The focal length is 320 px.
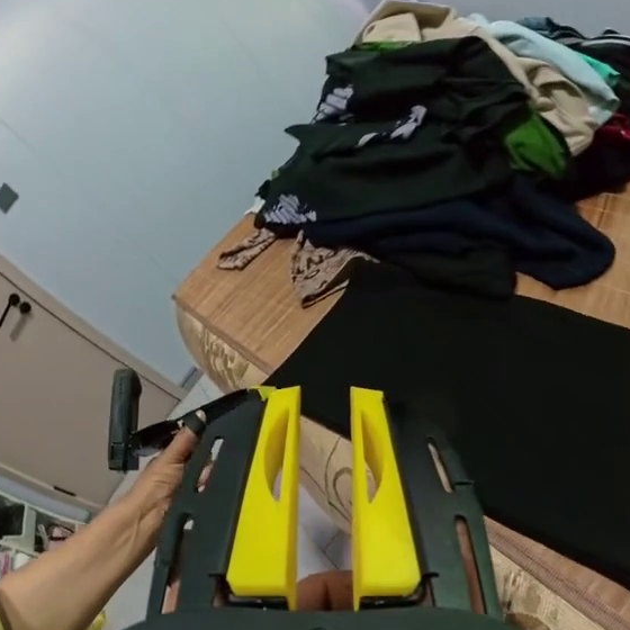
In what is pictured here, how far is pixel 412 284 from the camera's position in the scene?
1.425 ft

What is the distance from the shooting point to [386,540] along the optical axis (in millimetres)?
56

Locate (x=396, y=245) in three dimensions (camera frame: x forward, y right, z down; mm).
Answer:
(470, 120, -107)

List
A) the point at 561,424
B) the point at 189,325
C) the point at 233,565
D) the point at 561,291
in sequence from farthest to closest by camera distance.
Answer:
the point at 189,325, the point at 561,291, the point at 561,424, the point at 233,565

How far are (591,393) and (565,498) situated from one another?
0.337 ft

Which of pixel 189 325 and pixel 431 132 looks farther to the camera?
pixel 189 325

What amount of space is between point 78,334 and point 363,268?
1.352 metres

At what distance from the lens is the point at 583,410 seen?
0.688 ft

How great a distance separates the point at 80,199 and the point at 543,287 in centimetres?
156.0

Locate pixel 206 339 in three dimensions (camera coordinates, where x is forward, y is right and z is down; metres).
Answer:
(0.687, -0.242, 0.046)

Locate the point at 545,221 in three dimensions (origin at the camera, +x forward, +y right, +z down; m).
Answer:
(0.363, 0.303, -0.147)

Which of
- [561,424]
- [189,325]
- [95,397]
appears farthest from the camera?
[95,397]

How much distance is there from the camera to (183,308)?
0.831m

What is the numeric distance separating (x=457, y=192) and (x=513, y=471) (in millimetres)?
373

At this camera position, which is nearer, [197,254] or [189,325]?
[189,325]

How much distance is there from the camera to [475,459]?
0.232 meters

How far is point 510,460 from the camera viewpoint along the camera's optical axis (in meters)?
0.215

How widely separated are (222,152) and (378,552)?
5.570 ft

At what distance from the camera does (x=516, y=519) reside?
179mm

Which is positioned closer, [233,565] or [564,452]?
[233,565]

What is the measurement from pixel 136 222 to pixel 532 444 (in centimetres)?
154.3

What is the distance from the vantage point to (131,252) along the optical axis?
51.15 inches

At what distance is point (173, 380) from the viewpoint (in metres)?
1.553
